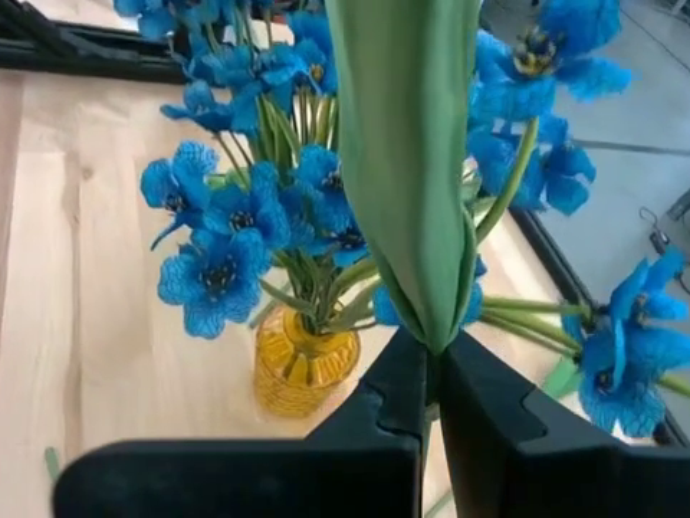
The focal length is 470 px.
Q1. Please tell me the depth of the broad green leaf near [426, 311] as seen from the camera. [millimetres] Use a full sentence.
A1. The distance from the camera to the broad green leaf near [426, 311] is 97 mm.

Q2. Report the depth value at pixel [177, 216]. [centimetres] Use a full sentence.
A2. The distance from the camera to pixel [177, 216] is 15.2 cm.

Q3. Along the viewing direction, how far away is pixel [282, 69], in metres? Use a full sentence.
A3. In camera coordinates, pixel [282, 69] has a depth of 0.157 m.

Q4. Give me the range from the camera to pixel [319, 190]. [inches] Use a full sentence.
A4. Seen from the camera, pixel [319, 190] lies at a depth of 7.1 in.

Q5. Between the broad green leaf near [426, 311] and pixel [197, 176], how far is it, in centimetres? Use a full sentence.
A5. The estimated distance from the broad green leaf near [426, 311] to pixel [197, 176] is 9.1 cm.

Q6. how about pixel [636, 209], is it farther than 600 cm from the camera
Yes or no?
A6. No.

